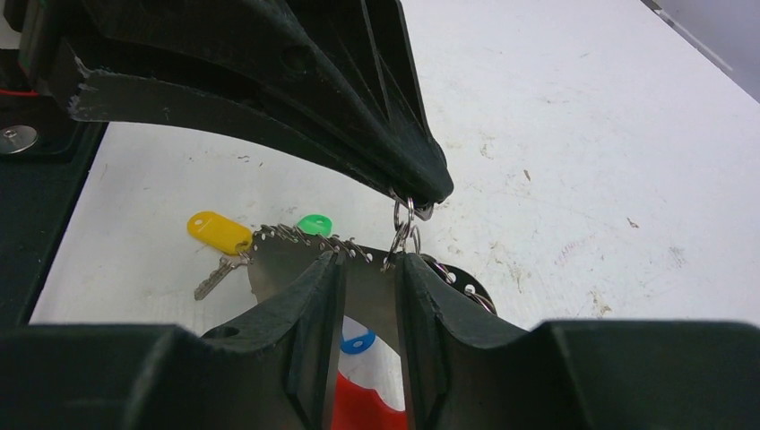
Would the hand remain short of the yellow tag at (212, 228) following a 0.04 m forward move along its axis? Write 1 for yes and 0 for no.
1
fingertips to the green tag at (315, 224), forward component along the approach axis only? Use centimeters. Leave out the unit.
9.0
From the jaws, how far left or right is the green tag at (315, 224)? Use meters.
left 0.041
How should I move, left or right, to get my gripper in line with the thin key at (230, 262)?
left
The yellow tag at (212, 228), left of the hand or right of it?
left
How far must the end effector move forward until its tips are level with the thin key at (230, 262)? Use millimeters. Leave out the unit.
56
